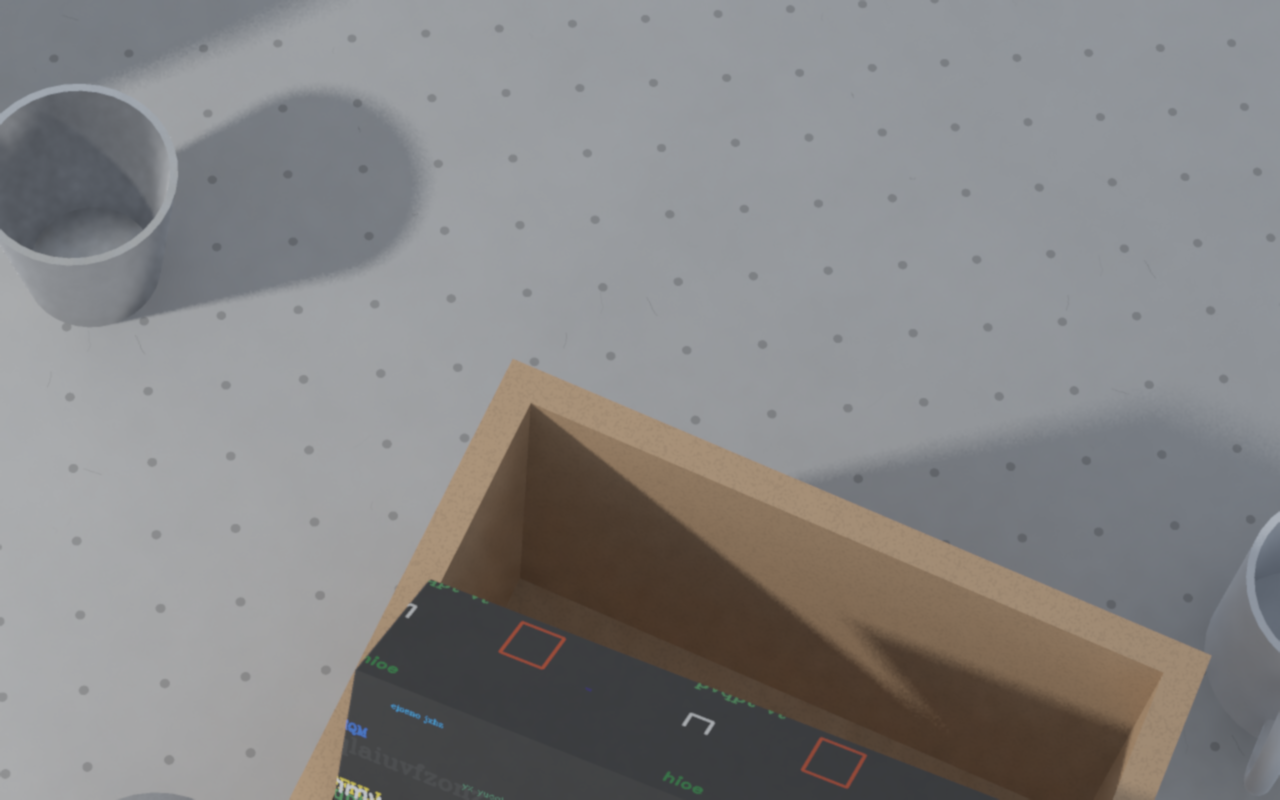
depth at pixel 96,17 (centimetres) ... 147
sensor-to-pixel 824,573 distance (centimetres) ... 124
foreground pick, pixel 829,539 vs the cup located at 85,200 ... pixel 829,539
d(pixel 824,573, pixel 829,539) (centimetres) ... 3
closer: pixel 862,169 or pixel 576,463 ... pixel 576,463
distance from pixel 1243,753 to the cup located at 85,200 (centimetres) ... 51
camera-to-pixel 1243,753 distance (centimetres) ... 136
